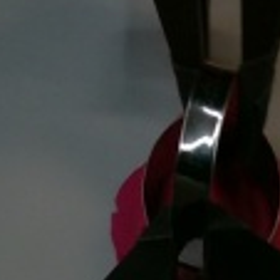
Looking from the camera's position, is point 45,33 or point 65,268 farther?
point 45,33

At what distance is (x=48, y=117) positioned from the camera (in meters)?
0.189

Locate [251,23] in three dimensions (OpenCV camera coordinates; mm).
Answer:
(44, -35, 152)

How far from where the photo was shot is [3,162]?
18.2 cm

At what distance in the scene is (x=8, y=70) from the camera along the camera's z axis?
0.200 metres

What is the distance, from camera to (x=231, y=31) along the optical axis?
0.213 metres

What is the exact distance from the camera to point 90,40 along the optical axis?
207 mm

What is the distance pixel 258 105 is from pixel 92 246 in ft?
0.272

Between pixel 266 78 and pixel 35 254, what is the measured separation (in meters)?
0.109

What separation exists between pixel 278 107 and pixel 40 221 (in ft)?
0.388

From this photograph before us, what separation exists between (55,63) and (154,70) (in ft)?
0.163

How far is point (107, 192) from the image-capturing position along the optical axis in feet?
0.583

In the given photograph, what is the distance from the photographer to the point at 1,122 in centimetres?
19.0

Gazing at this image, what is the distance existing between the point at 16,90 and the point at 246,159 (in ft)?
0.370

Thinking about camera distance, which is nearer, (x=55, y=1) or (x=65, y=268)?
(x=65, y=268)

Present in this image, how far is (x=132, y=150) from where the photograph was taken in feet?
0.610

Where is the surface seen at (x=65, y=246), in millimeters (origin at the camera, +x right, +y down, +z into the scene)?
(-31, 34, 167)

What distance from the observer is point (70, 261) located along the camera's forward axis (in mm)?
165

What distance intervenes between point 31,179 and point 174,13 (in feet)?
0.273

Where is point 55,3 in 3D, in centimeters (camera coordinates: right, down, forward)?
(-4.5, -5.5, 21.8)

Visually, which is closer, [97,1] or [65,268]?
[65,268]
